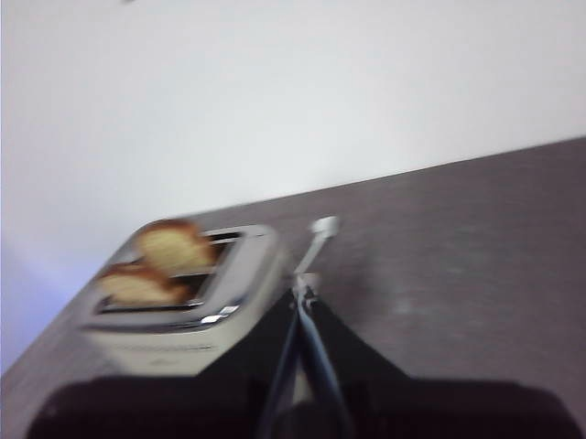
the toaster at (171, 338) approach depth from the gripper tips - 0.22 m.
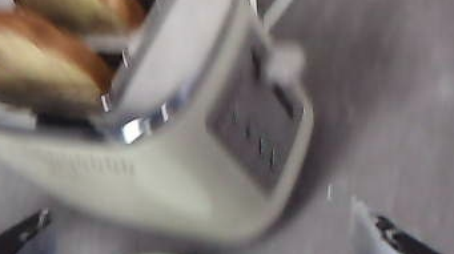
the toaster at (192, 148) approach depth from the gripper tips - 0.21 m.
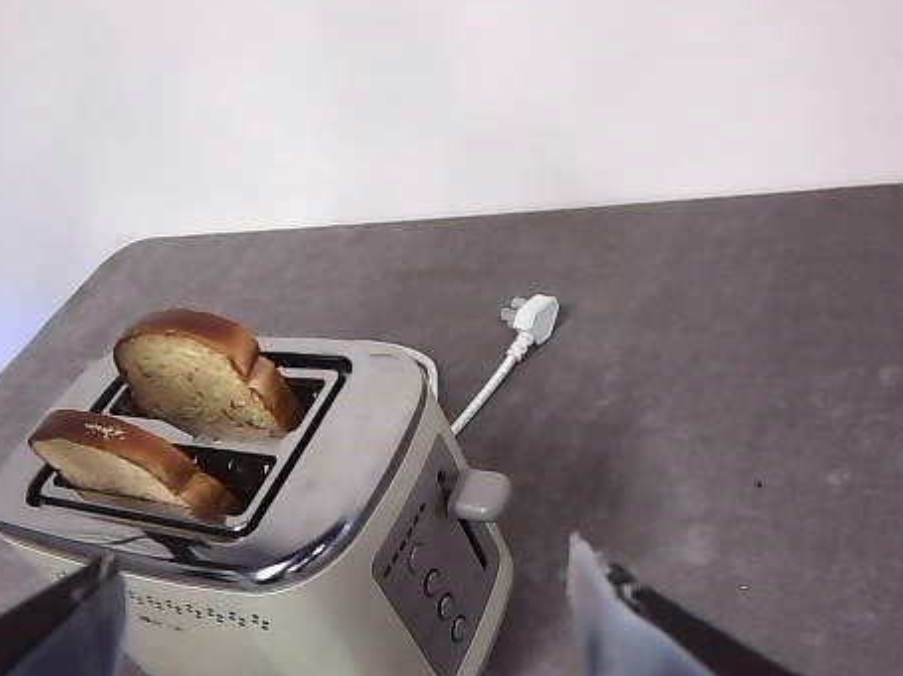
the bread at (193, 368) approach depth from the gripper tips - 0.33 m.
